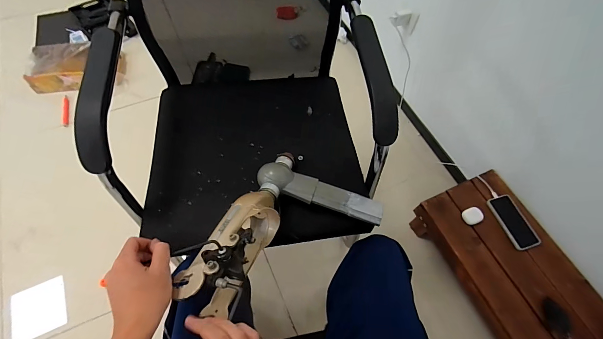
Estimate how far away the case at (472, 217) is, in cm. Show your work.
Edges: (463, 220), (482, 211)
True span across the line of sight ~ 6.4 cm
Span in the image = sqrt((482 - 463)**2 + (220 - 211)**2) = 21 px
Focal length ~ 300 px
Distance from the camera = focal length * true span / span in the image = 300 * 6.4 / 21 = 91.4 cm
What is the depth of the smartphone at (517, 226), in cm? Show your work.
Edges: (497, 196), (531, 248)
True span across the line of sight ~ 18.9 cm
Span in the image = sqrt((531 - 497)**2 + (248 - 196)**2) = 62 px
Distance from the camera = focal length * true span / span in the image = 300 * 18.9 / 62 = 91.5 cm
